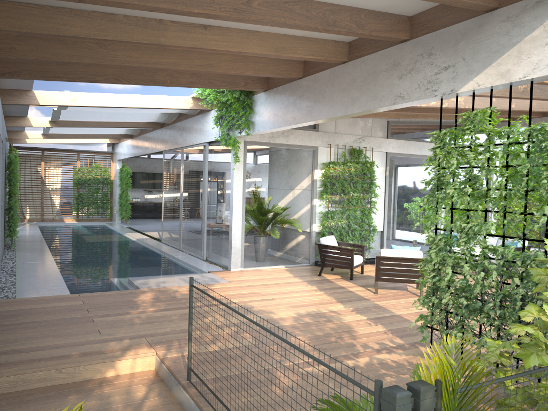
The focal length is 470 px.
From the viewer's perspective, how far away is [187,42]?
526cm

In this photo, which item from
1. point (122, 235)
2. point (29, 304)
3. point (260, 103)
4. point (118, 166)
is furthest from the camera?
point (118, 166)

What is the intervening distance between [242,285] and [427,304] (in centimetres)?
386

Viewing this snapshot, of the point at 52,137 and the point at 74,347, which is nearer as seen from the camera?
the point at 74,347

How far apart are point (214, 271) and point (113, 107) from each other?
3.92 metres

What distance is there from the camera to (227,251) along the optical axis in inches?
396

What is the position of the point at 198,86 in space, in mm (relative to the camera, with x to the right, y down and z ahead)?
(-1230, -1939, 7762)

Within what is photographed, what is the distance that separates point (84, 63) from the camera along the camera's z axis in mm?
5872

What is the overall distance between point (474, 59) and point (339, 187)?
6.18 metres

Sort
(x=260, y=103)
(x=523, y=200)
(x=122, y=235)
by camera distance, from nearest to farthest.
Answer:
(x=523, y=200) → (x=260, y=103) → (x=122, y=235)

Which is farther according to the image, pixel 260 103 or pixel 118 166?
pixel 118 166

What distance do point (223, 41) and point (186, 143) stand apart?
22.8ft

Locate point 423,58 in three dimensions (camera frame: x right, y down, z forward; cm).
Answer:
(161, -159, 511)

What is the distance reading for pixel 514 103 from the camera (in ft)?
33.3

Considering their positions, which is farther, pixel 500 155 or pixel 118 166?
pixel 118 166

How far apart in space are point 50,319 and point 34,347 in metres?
1.04

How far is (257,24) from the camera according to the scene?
14.9ft

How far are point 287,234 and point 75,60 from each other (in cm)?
578

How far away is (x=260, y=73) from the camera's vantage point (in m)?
6.95

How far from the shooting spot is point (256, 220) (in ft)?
32.5

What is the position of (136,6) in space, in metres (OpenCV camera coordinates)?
(-1.14, -1.66, 3.95)

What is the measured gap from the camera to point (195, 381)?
4140mm

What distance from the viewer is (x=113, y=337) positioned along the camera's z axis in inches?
207
